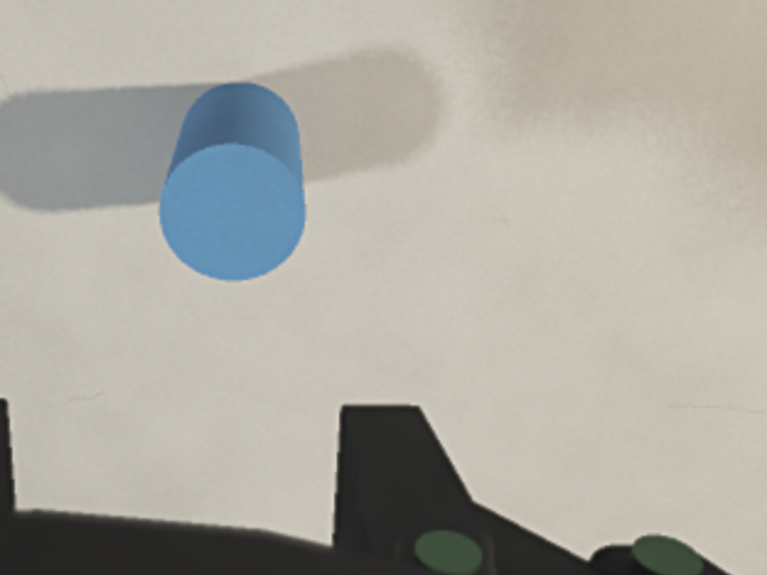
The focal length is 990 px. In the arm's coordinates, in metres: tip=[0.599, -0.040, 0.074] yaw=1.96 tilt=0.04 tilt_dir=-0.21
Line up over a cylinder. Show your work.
Cylinder: at (234, 185)
Spot straight below the gripper: (212, 241)
Offset right in the image ≈ 0.003 m
Offset up in the image ≈ 0.010 m
Image right, in the arm's axes = (cos(yaw), sin(yaw)) = (cos(1.96), sin(1.96)) = (-0.379, 0.925)
Image up, in the arm's axes = (-sin(yaw), cos(yaw)) = (-0.925, -0.379)
Move = offset right × image right + offset up × image up = 0.003 × (-0.379, 0.925) + 0.010 × (-0.925, -0.379) = (-0.010, -0.001) m
Target = tip + move = (0.599, -0.040) + (-0.010, -0.001) = (0.589, -0.041) m
Length of the move = √((-0.010)² + (-0.001)²) = 0.010 m
Lined up already (within 0.02 m)? 0.010 < 0.02, so yes
